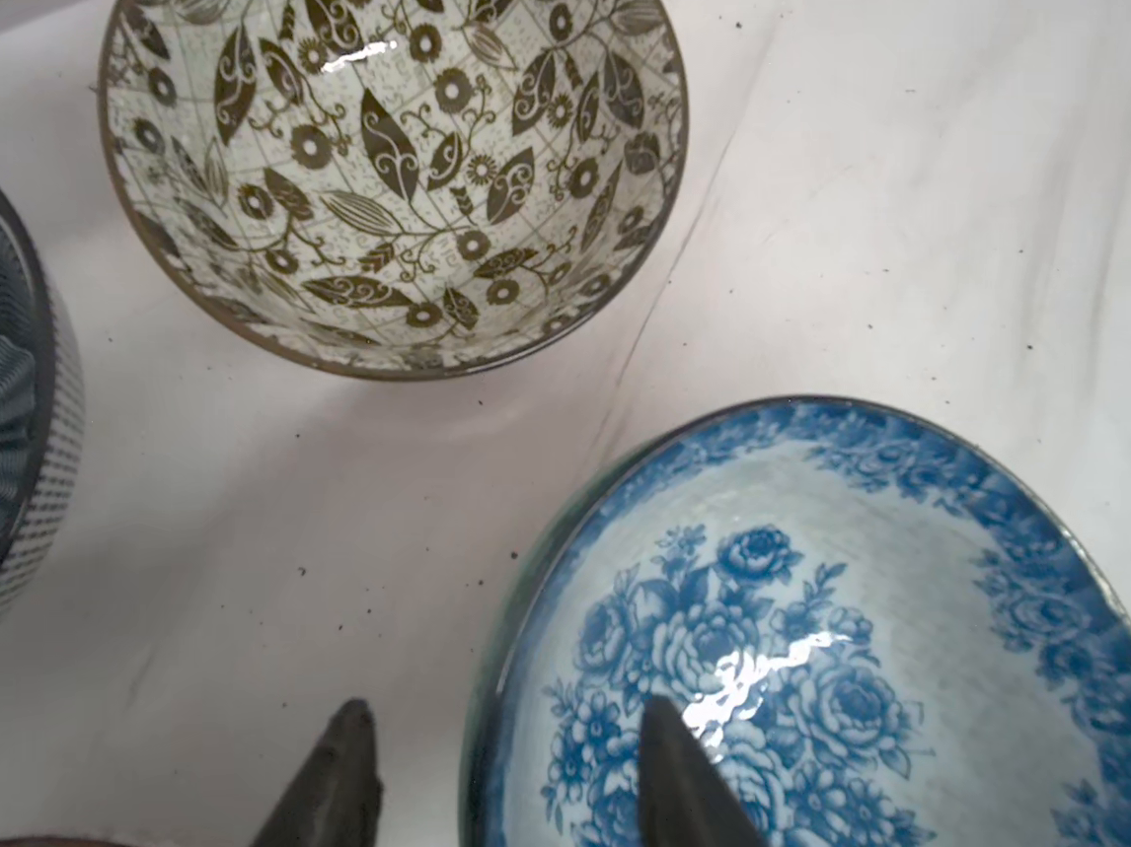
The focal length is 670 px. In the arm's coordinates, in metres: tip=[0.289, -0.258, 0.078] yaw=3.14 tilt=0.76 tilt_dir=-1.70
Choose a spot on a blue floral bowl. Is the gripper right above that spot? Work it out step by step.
Blue floral bowl: pixel (810, 570)
Going straight down, the gripper lands at: (503, 742)
Offset right in the image ≈ 0.071 m
Offset up in the image ≈ 0.021 m
Image right, in the arm's axes = (cos(yaw), sin(yaw)) = (cos(3.14), sin(3.14)) = (-1.000, 0.002)
Image up, in the arm's axes = (-sin(yaw), cos(yaw)) = (-0.002, -1.000)
Move = offset right * image right + offset up * image up = 0.071 * (-1.000, 0.002) + 0.021 * (-0.002, -1.000) = (-0.071, -0.021) m
New position = tip + move = (0.289, -0.258) + (-0.071, -0.021) = (0.218, -0.279) m
Length of the move = sqrt((-0.071)^2 + (-0.021)^2) = 0.074 m
Lined up (within 0.02 m)? 0.074 >= 0.02, so no
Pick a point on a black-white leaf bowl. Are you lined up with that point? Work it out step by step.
Black-white leaf bowl: pixel (396, 98)
Going straight down, the gripper lands at: (503, 742)
Offset right in the image ≈ -0.022 m
Offset up in the image ≈ 0.139 m
Image right, in the arm's axes = (cos(yaw), sin(yaw)) = (cos(3.14), sin(3.14)) = (-1.000, 0.002)
Image up, in the arm's axes = (-sin(yaw), cos(yaw)) = (-0.002, -1.000)
Move = offset right * image right + offset up * image up = -0.022 * (-1.000, 0.002) + 0.139 * (-0.002, -1.000) = (0.022, -0.139) m
New position = tip + move = (0.289, -0.258) + (0.022, -0.139) = (0.311, -0.397) m
Length of the move = sqrt(0.022^2 + (-0.139)^2) = 0.141 m
Lined up (within 0.02 m)? 0.141 >= 0.02, so no
